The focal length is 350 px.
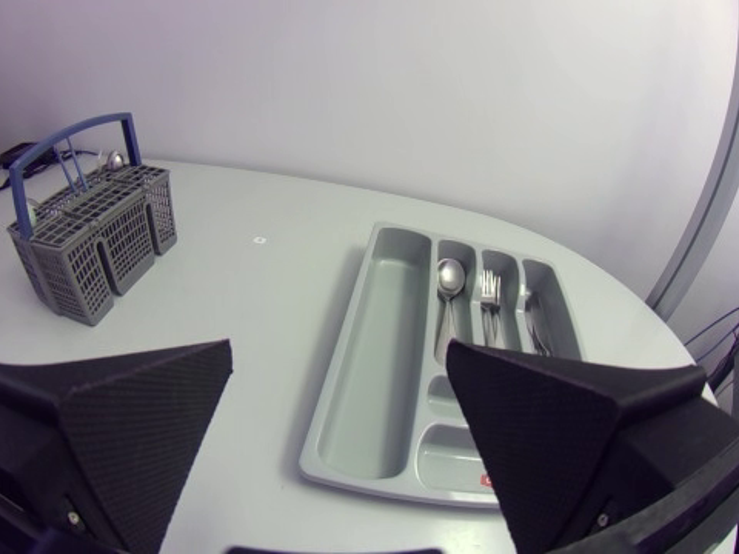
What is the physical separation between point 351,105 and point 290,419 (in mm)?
585

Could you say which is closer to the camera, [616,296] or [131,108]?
[616,296]

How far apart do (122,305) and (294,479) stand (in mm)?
304

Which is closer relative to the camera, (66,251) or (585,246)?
(66,251)

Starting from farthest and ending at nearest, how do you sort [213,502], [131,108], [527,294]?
[131,108]
[527,294]
[213,502]

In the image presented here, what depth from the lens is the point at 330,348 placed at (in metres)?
0.378

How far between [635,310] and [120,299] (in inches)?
33.05

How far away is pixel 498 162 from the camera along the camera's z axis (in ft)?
2.189

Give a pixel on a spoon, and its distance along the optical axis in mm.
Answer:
[450, 277], 479 mm

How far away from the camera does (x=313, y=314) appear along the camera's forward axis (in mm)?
416

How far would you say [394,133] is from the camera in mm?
664

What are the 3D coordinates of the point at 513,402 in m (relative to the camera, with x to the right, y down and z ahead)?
(0.032, 0.028, 0.070)

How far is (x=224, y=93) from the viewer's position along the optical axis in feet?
2.104

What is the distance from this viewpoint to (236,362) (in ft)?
1.119

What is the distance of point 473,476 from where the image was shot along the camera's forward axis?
10.75 inches

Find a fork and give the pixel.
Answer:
(491, 288)

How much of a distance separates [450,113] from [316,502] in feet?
2.181

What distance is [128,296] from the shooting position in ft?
1.243

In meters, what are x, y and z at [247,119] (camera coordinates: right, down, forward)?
(-0.264, -0.344, 0.676)
